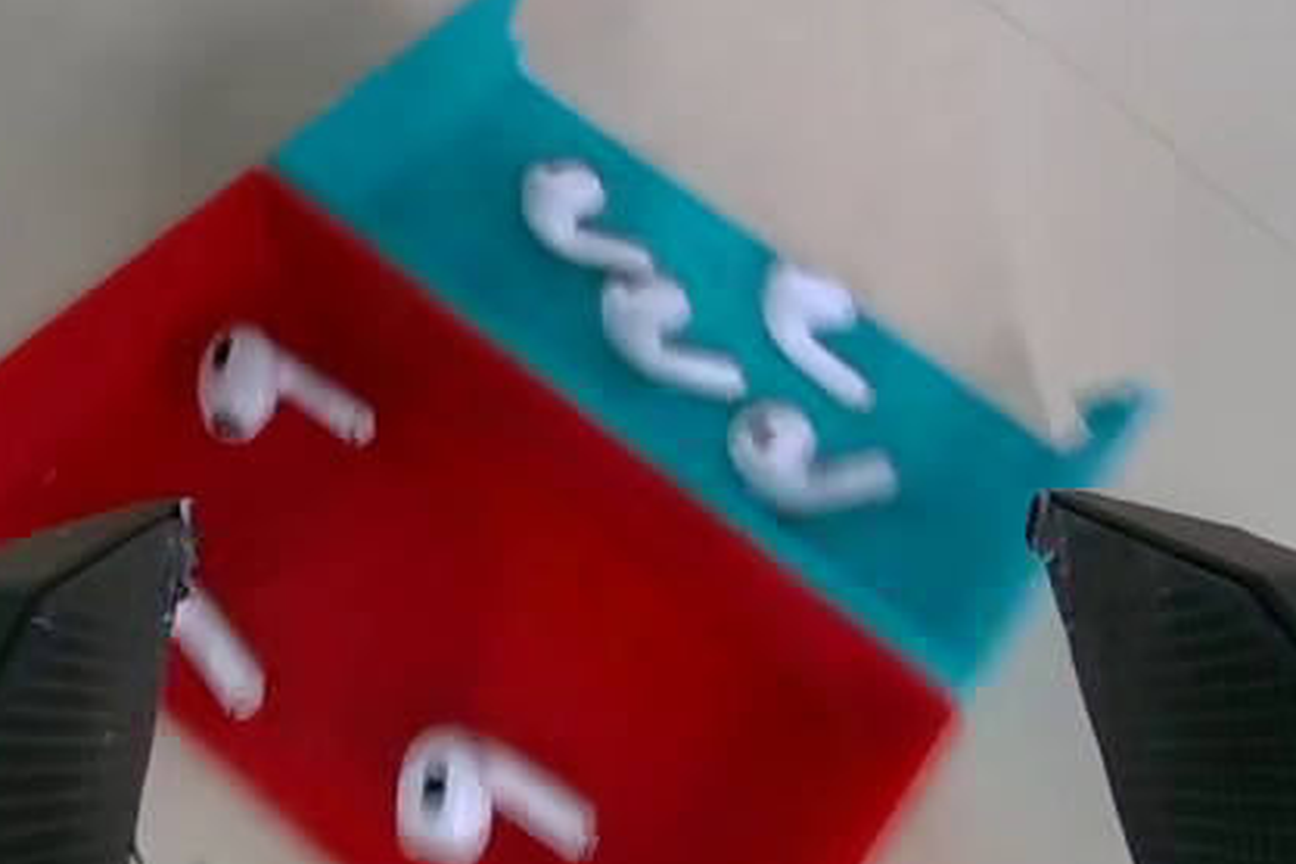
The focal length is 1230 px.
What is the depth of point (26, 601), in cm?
7.4
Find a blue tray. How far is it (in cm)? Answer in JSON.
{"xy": [470, 97], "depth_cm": 26.5}
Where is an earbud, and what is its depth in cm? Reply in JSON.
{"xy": [775, 445], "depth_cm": 23.0}
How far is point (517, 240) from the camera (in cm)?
25.1
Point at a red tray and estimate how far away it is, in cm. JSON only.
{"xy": [486, 570], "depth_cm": 21.9}
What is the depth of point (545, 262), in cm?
25.0
